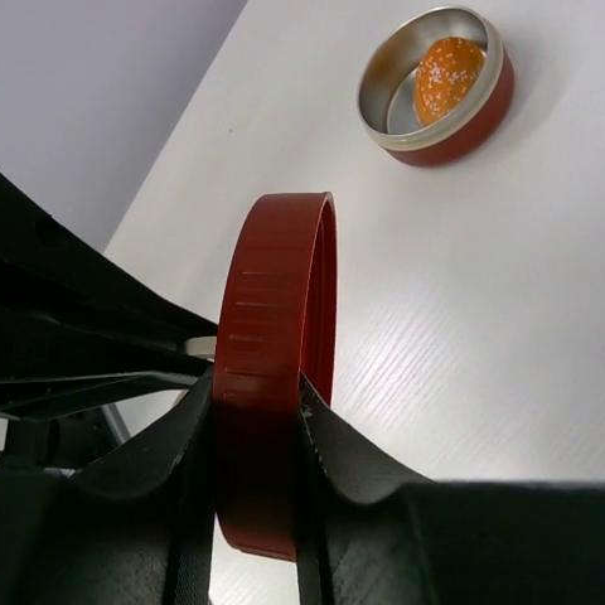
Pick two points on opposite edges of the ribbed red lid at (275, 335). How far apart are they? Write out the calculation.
True size ≈ 9.5 cm
Opposite edges: (259, 554), (286, 195)
Size in the image = √((286 - 259)² + (554 - 195)²) = 360 px
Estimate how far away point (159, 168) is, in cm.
71.7
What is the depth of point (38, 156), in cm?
69.9
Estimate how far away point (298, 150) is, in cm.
52.9
